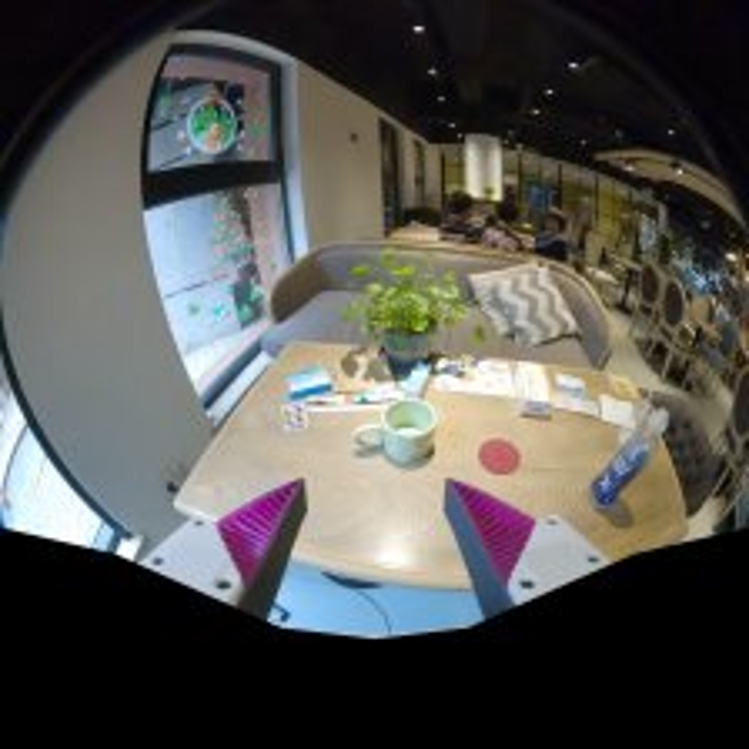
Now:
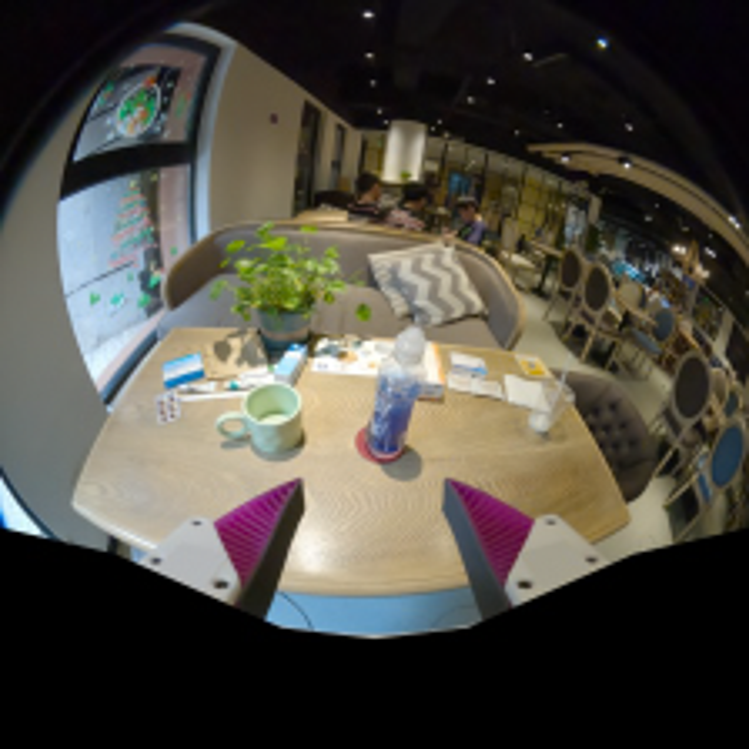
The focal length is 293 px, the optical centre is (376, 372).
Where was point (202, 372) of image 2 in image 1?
[329, 386]
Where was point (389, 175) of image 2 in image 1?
[473, 190]
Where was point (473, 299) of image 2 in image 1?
[567, 319]
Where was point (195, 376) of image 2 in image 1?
[322, 389]
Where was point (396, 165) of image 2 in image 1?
[477, 180]
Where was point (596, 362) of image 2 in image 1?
[674, 381]
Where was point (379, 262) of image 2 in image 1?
[480, 282]
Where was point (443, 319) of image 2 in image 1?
[541, 339]
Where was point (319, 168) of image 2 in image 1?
[403, 185]
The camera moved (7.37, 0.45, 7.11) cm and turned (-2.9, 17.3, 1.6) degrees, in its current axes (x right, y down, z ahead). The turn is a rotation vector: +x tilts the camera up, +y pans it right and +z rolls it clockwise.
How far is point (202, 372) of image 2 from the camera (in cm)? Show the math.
Match in image 1: (329, 386)
Lens distortion: too large to triangulate
Estimated depth ≈ 58.2 cm
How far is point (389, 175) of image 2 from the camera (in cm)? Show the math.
Match in image 1: (473, 190)
Lens distortion: too large to triangulate
Estimated depth ≈ 426.4 cm
